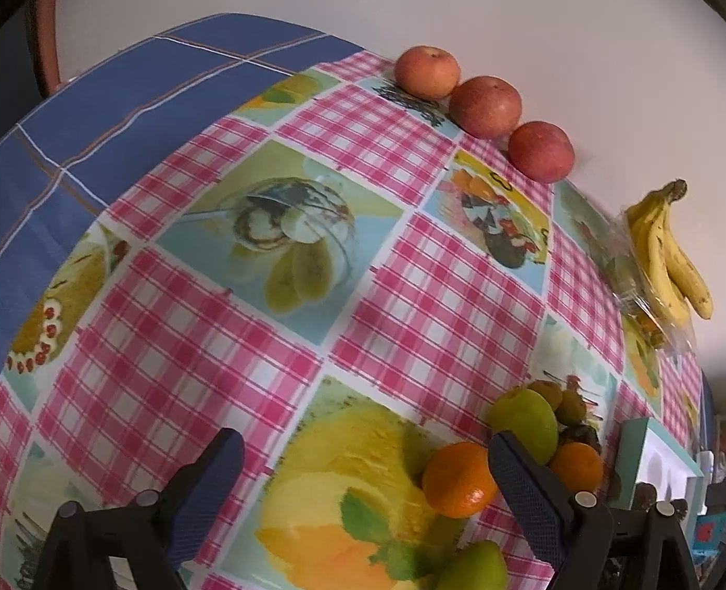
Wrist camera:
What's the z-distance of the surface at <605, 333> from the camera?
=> About 24.1 cm
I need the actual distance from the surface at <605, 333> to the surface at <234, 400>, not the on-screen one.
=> About 31.2 cm
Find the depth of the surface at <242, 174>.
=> About 19.5 cm
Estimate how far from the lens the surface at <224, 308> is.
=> About 15.4 cm
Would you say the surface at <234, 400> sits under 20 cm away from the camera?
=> Yep
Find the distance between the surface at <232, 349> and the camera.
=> About 14.7 cm
